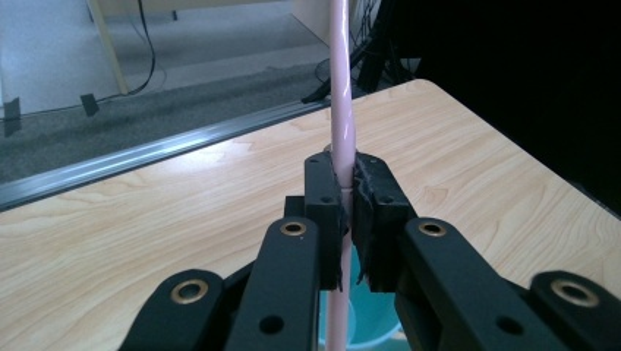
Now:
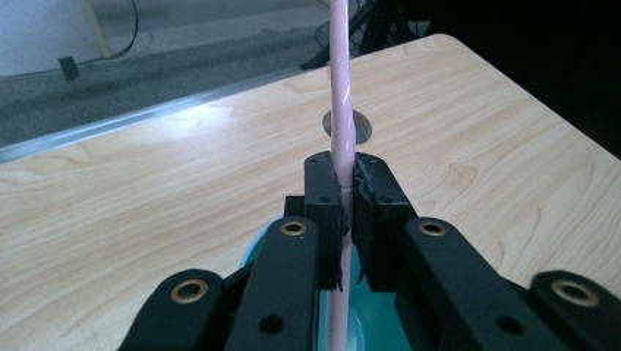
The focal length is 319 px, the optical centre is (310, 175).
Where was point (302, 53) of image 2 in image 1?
[303, 88]
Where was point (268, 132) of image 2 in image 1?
[280, 162]
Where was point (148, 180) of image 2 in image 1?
[189, 199]
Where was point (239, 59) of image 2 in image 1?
[245, 94]
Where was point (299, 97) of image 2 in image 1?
[303, 134]
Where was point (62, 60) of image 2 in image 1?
[83, 97]
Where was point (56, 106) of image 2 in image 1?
[77, 138]
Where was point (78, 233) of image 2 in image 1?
[140, 238]
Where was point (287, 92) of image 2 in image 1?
[294, 130]
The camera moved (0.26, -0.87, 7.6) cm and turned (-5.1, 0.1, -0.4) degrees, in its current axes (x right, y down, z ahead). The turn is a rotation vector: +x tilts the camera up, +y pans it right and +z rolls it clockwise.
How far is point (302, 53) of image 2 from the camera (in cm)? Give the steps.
Same point in image 1: (303, 88)
Lens distortion: small
Without the rotation = (303, 88) rotated by (5.1, -0.1, 0.4) degrees = (303, 57)
Disparity in y = 57 - 53 = 4 px, too small to triangulate
Depth ~ 150.2 cm
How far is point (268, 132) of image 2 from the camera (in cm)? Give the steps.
Same point in image 1: (280, 162)
Lens distortion: small
Without the rotation = (280, 162) rotated by (5.1, -0.1, 0.4) degrees = (279, 133)
Disparity in x = 279 - 268 = 11 px
Pixels from centre = 279 - 310 = -31 px
Depth = (focal length * move right - pixels from centre * move ahead) / disparity = (319 * 0.26 - (-31) * 7.6) / 11 = (82.94 - (-235.6)) / 11 = 318.54 / 11 = 29.0 cm
